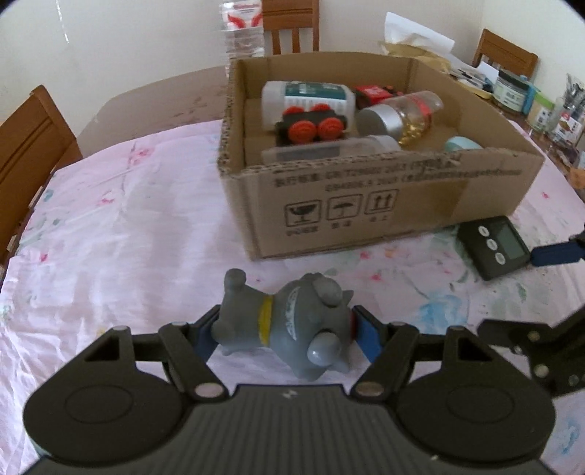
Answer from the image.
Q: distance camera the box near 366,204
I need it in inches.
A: 6.1 in, roughly.
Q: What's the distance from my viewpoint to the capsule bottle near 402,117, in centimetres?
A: The camera is 20.1 cm from the capsule bottle near 402,117.
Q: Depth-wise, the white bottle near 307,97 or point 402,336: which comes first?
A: It looks like point 402,336 is nearer.
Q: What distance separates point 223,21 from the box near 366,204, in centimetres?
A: I get 35.6 cm.
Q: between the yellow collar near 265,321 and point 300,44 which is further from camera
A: Point 300,44 is further away.
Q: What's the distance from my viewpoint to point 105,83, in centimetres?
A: Maybe 88.5 cm.
